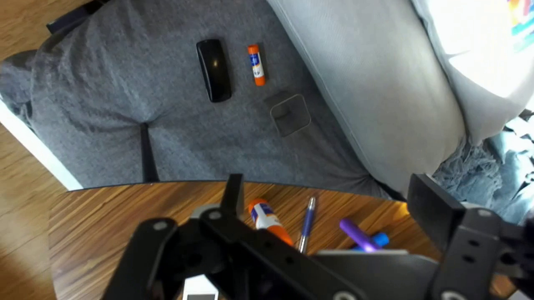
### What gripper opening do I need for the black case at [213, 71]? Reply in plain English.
I'd put it at 2.5 inches.

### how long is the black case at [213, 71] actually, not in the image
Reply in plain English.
My estimate is 6.2 inches.

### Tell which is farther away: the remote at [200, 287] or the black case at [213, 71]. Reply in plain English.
The black case is farther.

